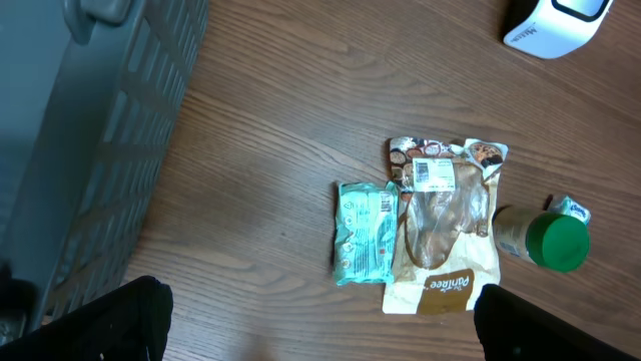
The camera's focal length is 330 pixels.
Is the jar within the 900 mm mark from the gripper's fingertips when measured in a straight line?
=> Yes.
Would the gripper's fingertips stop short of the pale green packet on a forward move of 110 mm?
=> Yes.
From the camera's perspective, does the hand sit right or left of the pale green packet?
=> Left.
